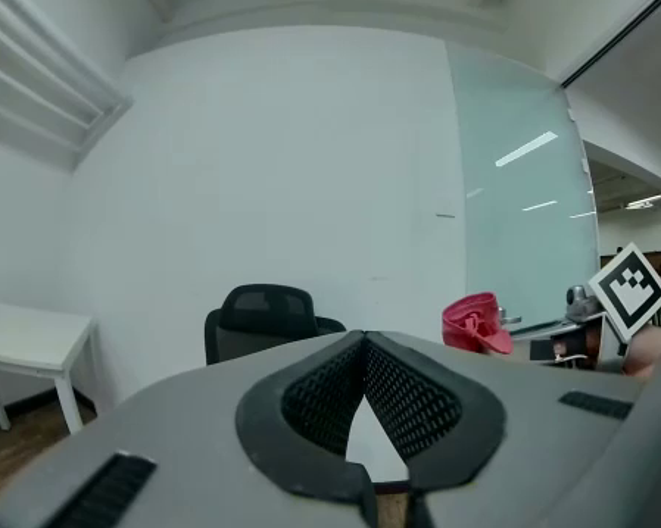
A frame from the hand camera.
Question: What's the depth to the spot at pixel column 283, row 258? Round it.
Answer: 0.90 m

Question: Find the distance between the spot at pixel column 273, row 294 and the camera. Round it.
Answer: 0.78 m

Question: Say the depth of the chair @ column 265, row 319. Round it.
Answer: 0.77 m

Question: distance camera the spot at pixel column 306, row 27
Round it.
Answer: 0.88 m

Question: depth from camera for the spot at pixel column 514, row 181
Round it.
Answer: 0.81 m

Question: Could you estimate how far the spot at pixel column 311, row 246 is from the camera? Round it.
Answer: 0.89 m

